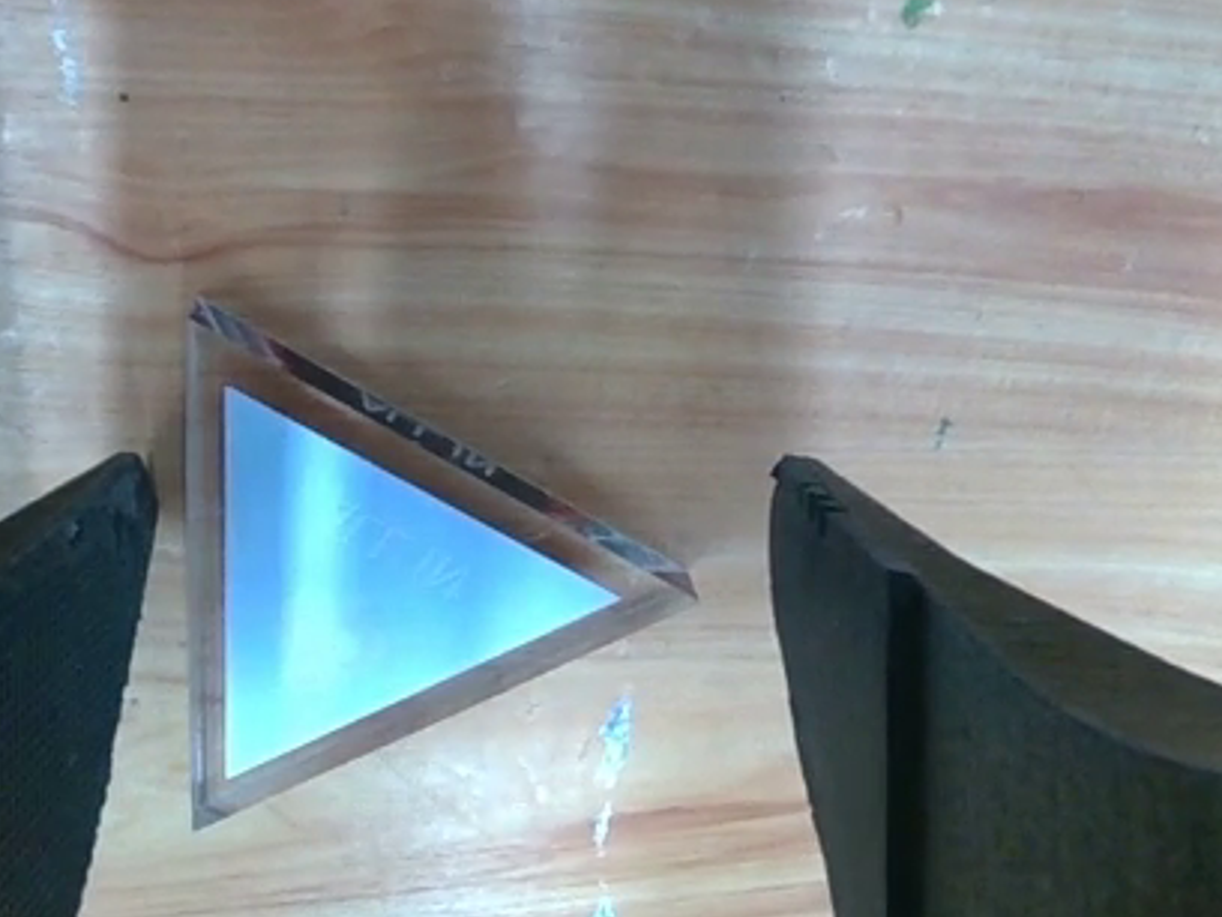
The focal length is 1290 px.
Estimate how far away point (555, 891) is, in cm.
18.6
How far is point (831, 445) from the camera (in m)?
0.163
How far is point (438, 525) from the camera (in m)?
0.152
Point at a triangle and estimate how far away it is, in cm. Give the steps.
Pixel: (408, 582)
Endpoints: (190, 565), (657, 553)
Size in pixels = sqrt((657 - 190)^2 + (565 - 553)^2) = 467 px
Real size ≈ 5.7 cm
Depth = focal length * real size / size in pixels = 1290 * 5.7 / 467 = 15.7 cm
